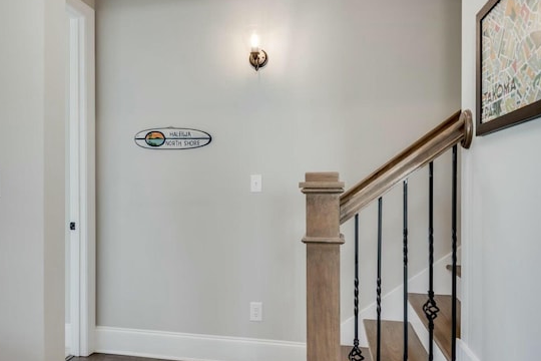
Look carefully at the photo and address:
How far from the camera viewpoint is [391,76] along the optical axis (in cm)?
232

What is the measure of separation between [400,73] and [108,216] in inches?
90.1

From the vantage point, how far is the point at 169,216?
8.27ft

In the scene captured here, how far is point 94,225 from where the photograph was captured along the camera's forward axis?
101 inches

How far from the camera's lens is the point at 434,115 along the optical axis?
7.47 feet

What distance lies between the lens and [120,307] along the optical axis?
2.56m

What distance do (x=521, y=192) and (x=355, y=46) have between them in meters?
1.58

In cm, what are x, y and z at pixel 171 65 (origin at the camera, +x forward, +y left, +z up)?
(252, 72, 83)

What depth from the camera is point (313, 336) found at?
50.1 inches

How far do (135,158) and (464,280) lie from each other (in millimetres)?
2188

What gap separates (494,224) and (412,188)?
105cm

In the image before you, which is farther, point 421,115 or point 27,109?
point 421,115

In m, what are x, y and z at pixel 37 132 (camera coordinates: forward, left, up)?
(1.48, 1.01, 0.21)

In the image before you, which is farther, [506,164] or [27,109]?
[27,109]

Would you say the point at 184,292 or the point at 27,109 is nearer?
the point at 27,109

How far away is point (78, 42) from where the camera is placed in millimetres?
2497

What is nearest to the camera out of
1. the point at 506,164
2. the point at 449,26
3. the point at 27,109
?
the point at 506,164

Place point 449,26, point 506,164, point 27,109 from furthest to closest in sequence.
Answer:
point 449,26 → point 27,109 → point 506,164

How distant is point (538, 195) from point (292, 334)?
1.81m

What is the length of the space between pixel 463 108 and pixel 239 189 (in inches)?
56.4

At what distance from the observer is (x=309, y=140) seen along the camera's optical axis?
2.39m

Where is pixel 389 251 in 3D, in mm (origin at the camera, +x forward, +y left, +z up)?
(2299, -770, -461)

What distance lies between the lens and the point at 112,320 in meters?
2.57
